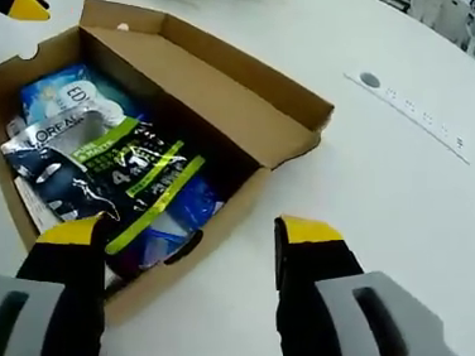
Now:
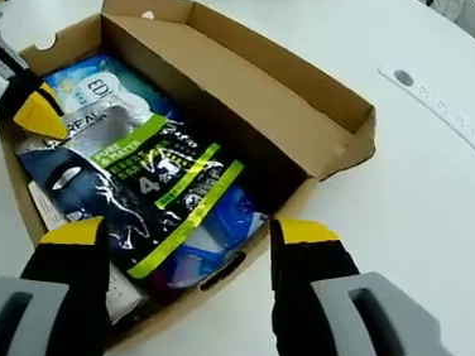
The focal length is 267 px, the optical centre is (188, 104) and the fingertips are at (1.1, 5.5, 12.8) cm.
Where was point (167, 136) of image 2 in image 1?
[137, 136]
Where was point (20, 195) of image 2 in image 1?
[7, 189]
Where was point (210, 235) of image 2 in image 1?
[175, 220]
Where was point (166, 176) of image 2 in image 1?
[136, 170]
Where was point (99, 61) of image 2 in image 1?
[77, 70]
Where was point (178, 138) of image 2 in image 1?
[147, 137]
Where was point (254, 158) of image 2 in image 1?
[214, 152]
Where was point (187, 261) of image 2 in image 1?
[156, 245]
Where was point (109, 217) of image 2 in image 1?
[86, 206]
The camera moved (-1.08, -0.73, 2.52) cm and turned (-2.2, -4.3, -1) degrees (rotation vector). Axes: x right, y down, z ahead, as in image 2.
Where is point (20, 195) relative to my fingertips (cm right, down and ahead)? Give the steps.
Match in image 1: (7, 189)
Lens distortion: significant, but it mostly cancels in the depth
Corrected for the turn = (7, 189) rotated by (2.2, 4.3, 1) degrees = (35, 171)
Parallax in y = 171 − 195 = -24 px
Pixels from centre = 171 − 104 = 67 px
Depth = (focal length × move down − pixels from centre × move ahead) ÷ parallax = (267 × (-0.73) − 67 × 2.52) ÷ (-24) = (-194.91 − 168.84) ÷ (-24) = -363.75 ÷ (-24) = 15.2 cm
Right of the camera ≈ -11.7 cm
Down from the camera ≈ 6.4 cm
Offset = (right, down, depth) − fingertips = (-11.7, 6.4, 15.2) − (1.1, 5.5, 12.8) = (-12.8, 0.9, 2.4) cm
Between the fingers? no
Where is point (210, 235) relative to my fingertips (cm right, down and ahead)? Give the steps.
Match in image 1: (175, 220)
Lens distortion: too large to triangulate
Estimated depth ≈ 15.5 cm
Right of the camera ≈ 1.4 cm
Down from the camera ≈ 8.4 cm
Offset = (right, down, depth) − fingertips = (1.4, 8.4, 15.5) − (1.1, 5.5, 12.8) = (0.3, 2.9, 2.7) cm
Between the fingers? no
